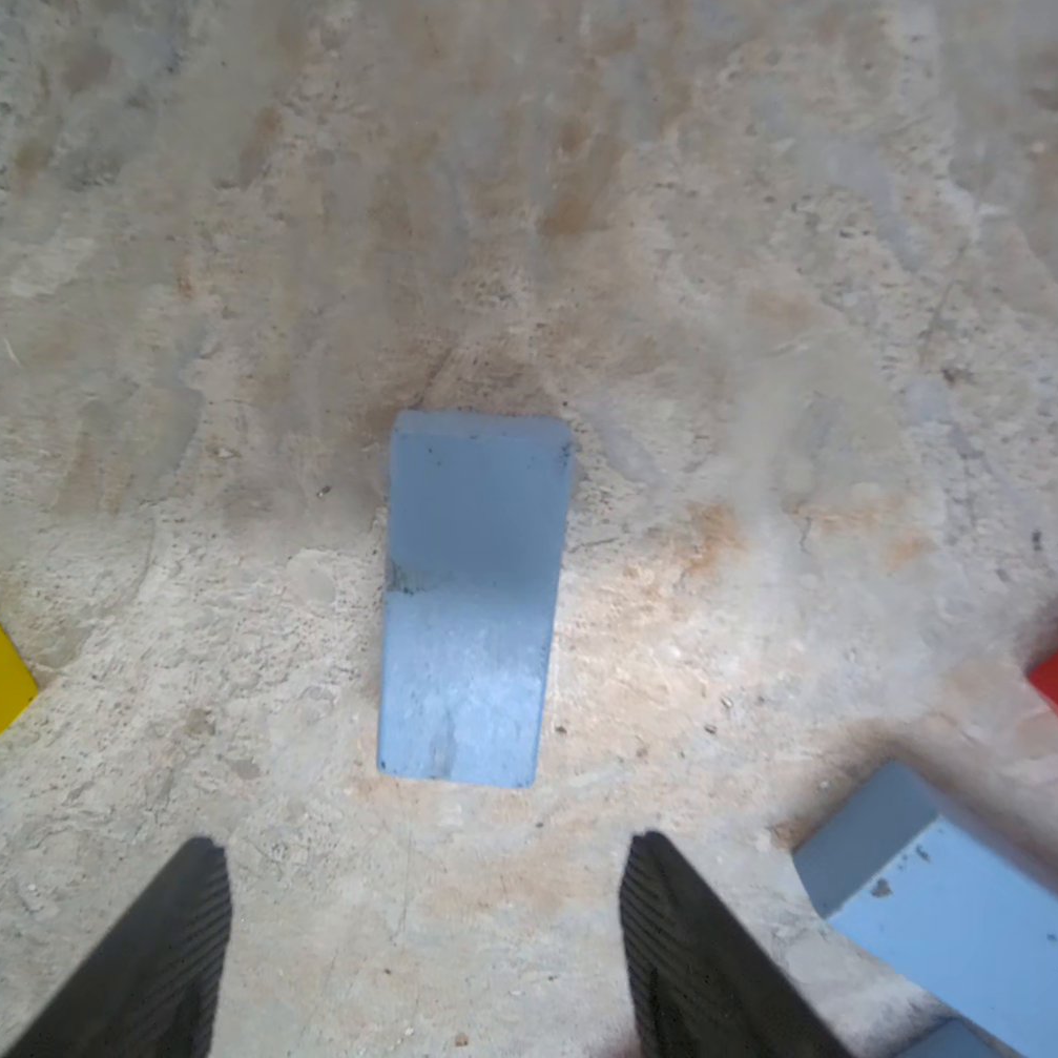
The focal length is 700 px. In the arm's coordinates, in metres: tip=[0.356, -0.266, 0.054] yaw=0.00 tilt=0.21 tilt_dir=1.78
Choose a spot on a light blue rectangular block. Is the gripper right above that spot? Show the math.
Light blue rectangular block: pixel (471, 603)
Spot straight below the gripper: (436, 735)
Gap right in the image ≈ 0.005 m
Gap up in the image ≈ 0.024 m
Image right, in the arm's axes = (cos(yaw), sin(yaw)) = (cos(0.00), sin(0.00)) = (1.000, 0.000)
Image up, in the arm's axes = (-sin(yaw), cos(yaw)) = (0.000, 1.000)
Move = gap right * image right + gap up * image up = 0.005 * (1.000, 0.000) + 0.024 * (0.000, 1.000) = (0.005, 0.024) m
Goal = tip + move = (0.356, -0.266) + (0.005, 0.024) = (0.361, -0.242) m
Distance to move = sqrt(0.005^2 + 0.024^2) = 0.025 m
Lined up (within 0.02 m)? 0.025 >= 0.02, so no
